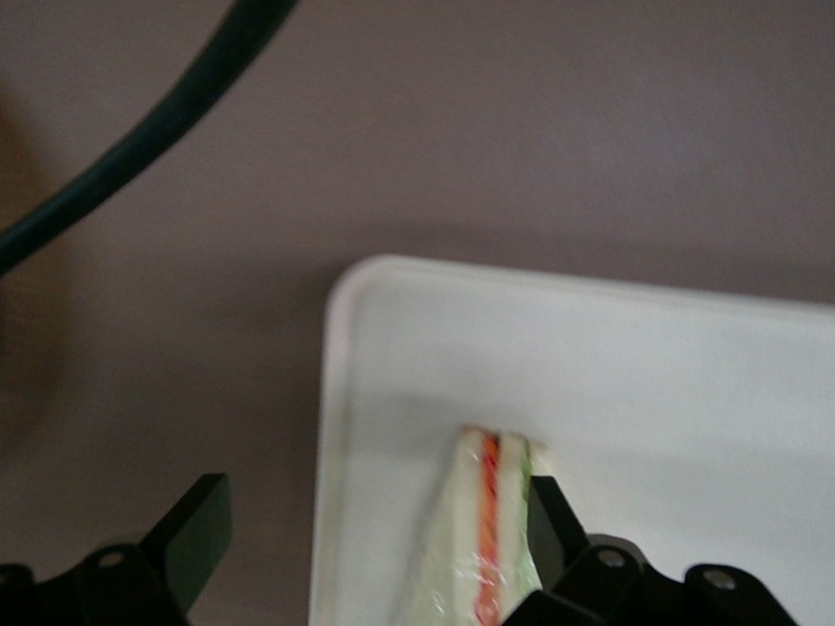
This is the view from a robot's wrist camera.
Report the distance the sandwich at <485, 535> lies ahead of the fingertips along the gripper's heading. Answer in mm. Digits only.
94
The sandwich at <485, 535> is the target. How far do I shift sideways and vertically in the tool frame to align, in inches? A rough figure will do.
2 to the right, 3 down
